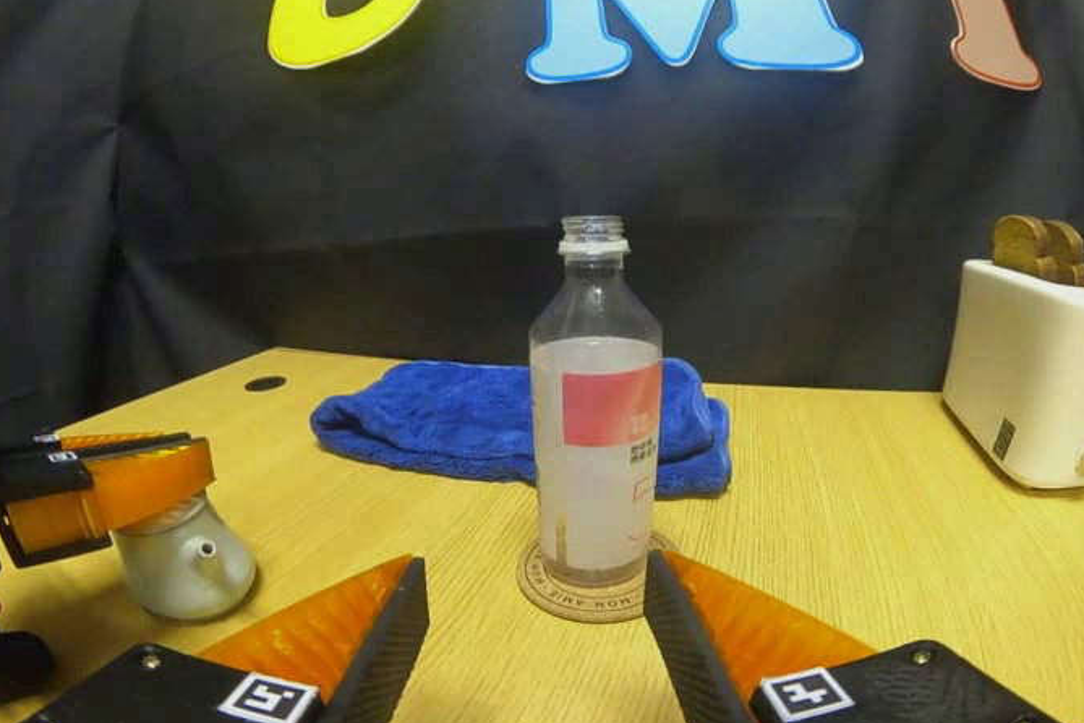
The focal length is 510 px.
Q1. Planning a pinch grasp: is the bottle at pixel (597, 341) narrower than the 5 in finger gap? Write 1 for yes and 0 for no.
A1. 1

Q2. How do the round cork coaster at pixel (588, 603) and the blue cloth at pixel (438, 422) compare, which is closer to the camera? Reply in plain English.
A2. The round cork coaster is the nearer one.

